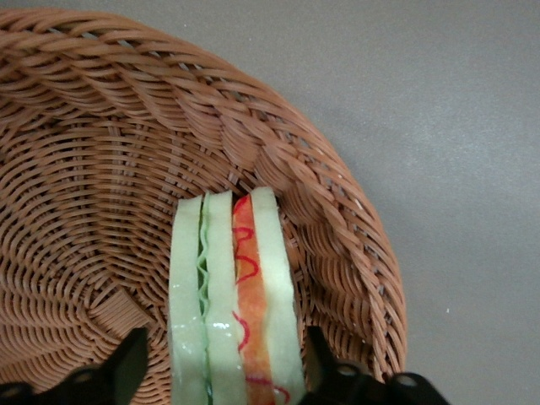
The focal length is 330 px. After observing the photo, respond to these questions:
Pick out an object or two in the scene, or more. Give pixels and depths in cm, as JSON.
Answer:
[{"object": "round reddish-brown basket", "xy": [93, 160], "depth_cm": 16.6}, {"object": "sandwich", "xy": [232, 287], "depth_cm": 12.0}]

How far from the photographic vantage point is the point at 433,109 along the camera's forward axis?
0.549ft

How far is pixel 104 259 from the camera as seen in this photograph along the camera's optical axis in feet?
0.594

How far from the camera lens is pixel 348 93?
16.7cm

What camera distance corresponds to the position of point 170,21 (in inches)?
6.31

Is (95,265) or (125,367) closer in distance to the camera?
(125,367)

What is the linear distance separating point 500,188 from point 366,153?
76 mm

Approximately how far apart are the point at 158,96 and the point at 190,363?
0.350 feet

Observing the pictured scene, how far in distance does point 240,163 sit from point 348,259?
0.065m

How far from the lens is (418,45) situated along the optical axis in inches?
6.31

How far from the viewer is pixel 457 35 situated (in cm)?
15.9

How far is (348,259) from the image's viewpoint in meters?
0.143

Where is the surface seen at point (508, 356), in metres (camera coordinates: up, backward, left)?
(-0.094, -0.204, -0.148)

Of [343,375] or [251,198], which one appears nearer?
[343,375]

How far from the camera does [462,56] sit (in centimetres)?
16.1

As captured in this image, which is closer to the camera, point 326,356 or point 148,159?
point 326,356

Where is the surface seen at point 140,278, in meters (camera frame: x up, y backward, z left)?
(-0.040, -0.182, 0.073)

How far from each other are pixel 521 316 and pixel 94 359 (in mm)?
255
